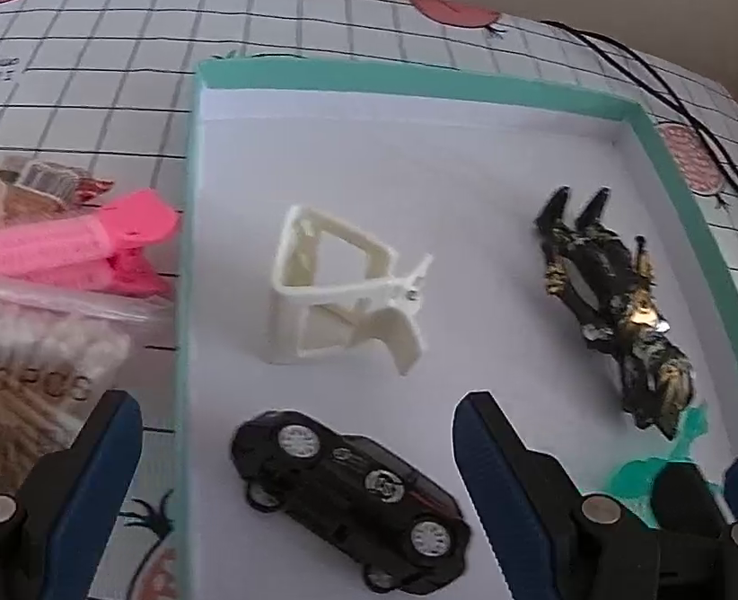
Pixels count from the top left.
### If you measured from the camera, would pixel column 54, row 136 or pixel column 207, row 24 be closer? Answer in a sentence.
Between pixel column 54, row 136 and pixel column 207, row 24, the lens is nearest to pixel column 54, row 136.

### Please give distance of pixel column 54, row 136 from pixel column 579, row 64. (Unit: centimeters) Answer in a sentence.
A string stretched from pixel column 54, row 136 to pixel column 579, row 64 would measure 31.5 cm.

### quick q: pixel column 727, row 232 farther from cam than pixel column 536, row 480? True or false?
True.

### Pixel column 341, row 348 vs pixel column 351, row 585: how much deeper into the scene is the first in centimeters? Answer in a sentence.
Pixel column 341, row 348 is farther from the camera than pixel column 351, row 585 by 3.0 cm.

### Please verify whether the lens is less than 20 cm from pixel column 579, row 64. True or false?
False.

